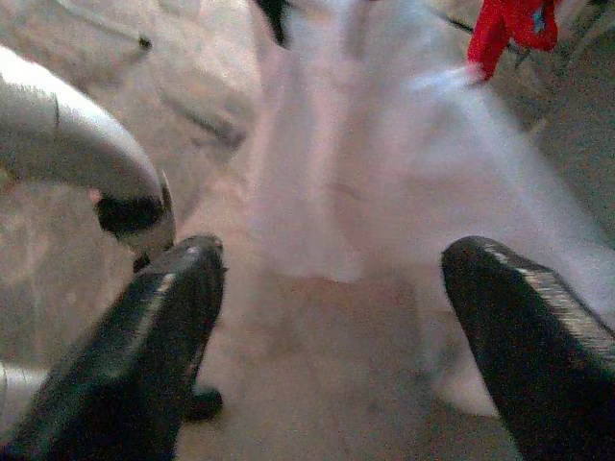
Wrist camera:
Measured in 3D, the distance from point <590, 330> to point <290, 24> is 29.6cm.
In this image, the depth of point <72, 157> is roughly 36.8cm.
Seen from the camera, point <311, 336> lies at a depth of 80.4cm.
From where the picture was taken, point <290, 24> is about 29.5cm away.
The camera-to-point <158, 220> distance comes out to 52.8cm.
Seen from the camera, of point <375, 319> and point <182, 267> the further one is point <375, 319>.
